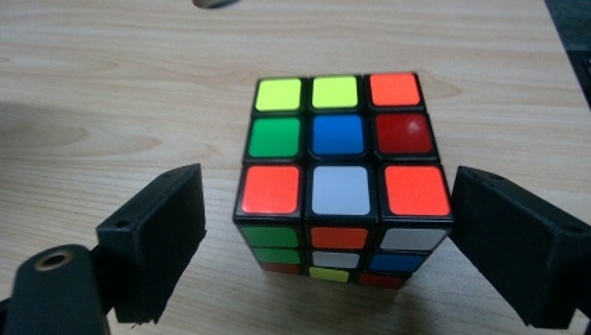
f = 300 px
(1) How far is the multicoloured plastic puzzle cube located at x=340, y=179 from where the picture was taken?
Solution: About 7.5 cm.
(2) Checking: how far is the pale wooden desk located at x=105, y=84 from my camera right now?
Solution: About 20.8 cm.
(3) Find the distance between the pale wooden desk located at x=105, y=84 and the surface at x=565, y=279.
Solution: About 25.0 cm.
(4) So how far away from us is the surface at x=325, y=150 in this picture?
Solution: About 7.7 cm.
